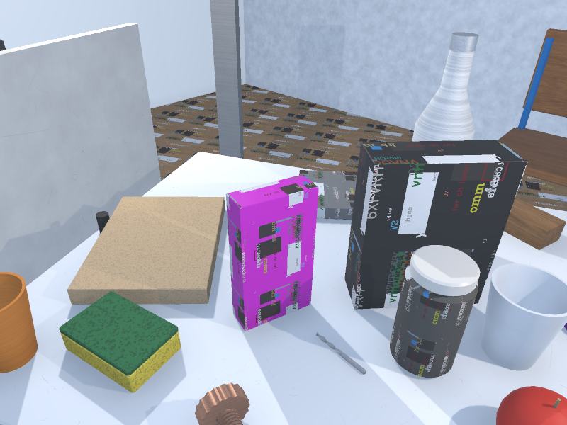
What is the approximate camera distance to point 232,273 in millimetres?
488

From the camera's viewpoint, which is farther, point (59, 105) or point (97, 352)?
point (59, 105)

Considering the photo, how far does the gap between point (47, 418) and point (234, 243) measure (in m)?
0.242

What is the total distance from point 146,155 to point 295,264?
0.600 m

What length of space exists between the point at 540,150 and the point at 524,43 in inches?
44.36

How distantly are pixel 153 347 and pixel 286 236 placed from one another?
0.179 m

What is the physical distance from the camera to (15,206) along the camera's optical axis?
2.175 ft

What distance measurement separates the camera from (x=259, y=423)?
0.407 m

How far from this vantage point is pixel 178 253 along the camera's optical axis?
0.586 m

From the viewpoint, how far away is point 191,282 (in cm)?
53.7

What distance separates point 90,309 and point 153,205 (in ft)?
0.799

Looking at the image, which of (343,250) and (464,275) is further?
(343,250)

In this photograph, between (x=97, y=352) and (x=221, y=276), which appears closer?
(x=97, y=352)

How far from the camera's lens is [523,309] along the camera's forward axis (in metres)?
0.412

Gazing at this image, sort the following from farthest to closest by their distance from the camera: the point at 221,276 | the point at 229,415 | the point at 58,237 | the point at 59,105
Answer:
the point at 58,237 > the point at 59,105 > the point at 221,276 > the point at 229,415

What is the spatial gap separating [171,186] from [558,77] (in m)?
1.606

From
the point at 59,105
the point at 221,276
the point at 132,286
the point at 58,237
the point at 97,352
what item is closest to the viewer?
the point at 97,352

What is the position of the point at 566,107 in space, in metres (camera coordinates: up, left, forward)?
(0.412, -1.110, 1.677)

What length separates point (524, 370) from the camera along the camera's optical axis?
463 mm

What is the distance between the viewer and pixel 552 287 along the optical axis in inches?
18.04

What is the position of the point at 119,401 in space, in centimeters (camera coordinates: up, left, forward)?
(-18.7, 16.2, 42.4)

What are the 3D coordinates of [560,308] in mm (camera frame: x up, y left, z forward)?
(-100, -290, 448)

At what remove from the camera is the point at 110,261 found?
22.42 inches
